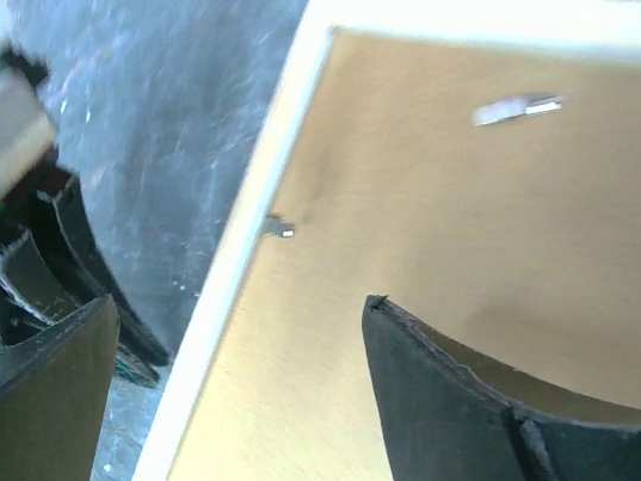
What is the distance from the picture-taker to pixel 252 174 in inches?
9.63

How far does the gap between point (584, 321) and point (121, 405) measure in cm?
25.7

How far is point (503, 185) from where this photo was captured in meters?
0.20

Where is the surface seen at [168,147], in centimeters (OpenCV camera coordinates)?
(-9.5, -5.8, 31.4)

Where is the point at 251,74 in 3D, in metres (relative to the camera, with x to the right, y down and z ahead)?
(-0.038, -0.090, 0.280)

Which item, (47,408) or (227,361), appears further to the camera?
(227,361)

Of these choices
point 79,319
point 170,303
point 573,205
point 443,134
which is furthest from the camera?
point 170,303

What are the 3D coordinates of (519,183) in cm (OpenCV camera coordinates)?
(6.8, -2.0, 19.2)

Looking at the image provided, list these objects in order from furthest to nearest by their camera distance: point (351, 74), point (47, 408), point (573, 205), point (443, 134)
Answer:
1. point (351, 74)
2. point (443, 134)
3. point (573, 205)
4. point (47, 408)

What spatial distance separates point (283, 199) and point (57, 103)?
28.9cm

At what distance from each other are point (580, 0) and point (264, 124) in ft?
0.47

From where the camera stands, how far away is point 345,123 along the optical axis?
0.23 meters

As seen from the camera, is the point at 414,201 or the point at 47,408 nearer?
the point at 47,408

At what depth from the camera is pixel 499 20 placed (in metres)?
0.20

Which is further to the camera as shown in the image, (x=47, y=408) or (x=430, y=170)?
(x=430, y=170)

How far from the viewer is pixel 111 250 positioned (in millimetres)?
337

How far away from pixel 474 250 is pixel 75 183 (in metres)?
0.17

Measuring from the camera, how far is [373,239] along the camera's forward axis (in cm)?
21.7

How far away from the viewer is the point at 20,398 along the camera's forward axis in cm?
7.5

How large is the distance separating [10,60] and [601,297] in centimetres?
20.6

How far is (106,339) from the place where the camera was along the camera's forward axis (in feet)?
0.40

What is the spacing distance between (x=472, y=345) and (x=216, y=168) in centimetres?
16.5

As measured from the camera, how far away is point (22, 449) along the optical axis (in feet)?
0.24
